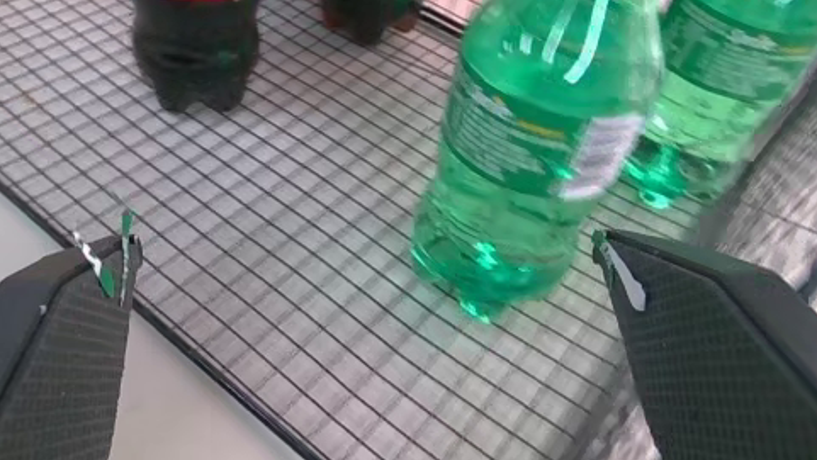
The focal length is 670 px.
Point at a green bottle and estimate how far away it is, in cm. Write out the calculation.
Position in the image: (551, 99)
Endpoints: (466, 31), (656, 81)
Size in pixels = √((656 − 466)² + (81 − 31)²) = 196 px
Actual size ≈ 5.6 cm
Depth = focal length × actual size ÷ size in pixels = 670 × 5.6 ÷ 196 = 19.1 cm
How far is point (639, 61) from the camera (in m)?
0.185
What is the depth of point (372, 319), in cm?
26.7
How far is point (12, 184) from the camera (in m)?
0.290
